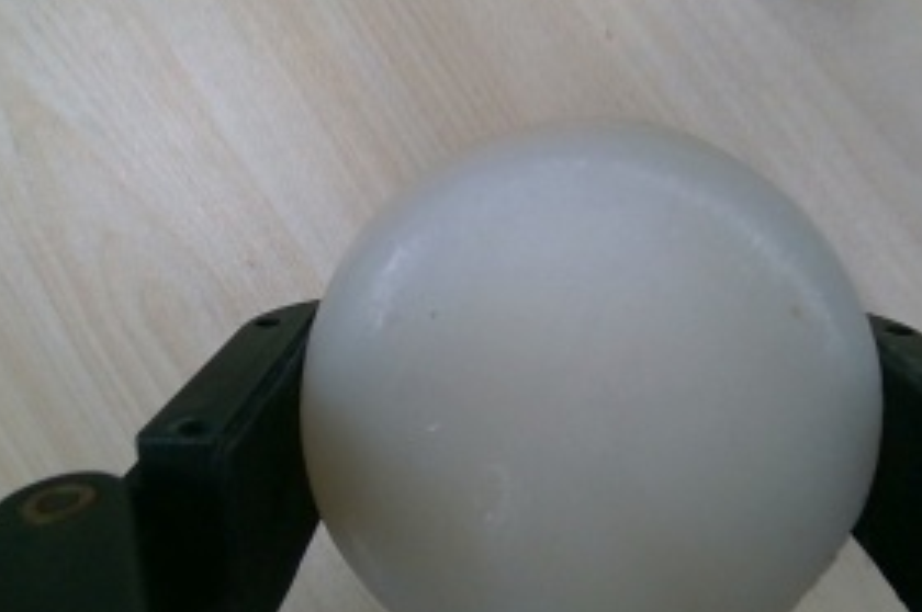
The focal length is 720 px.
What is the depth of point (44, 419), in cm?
16.7
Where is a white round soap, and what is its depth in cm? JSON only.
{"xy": [591, 386], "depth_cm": 7.1}
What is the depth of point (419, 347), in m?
0.07
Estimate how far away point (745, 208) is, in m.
0.07
